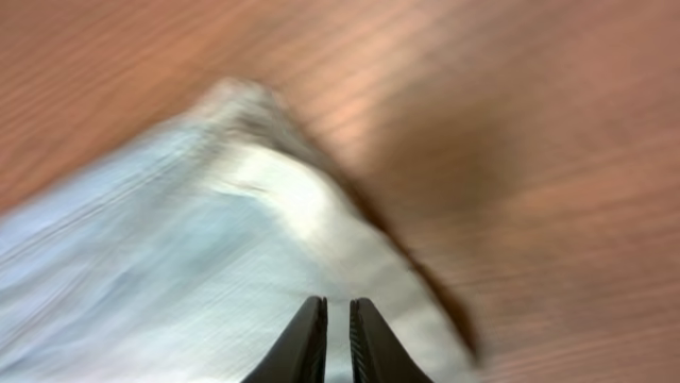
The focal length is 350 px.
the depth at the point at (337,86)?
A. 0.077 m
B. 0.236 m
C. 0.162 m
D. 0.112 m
C
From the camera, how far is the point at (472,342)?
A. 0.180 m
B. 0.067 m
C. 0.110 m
A
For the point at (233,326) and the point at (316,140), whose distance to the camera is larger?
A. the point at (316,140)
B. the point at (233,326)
B
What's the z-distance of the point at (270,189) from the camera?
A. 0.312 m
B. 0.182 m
B
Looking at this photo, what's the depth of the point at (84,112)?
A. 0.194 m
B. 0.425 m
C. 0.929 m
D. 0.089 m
A
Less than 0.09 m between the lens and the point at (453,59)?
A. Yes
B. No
B
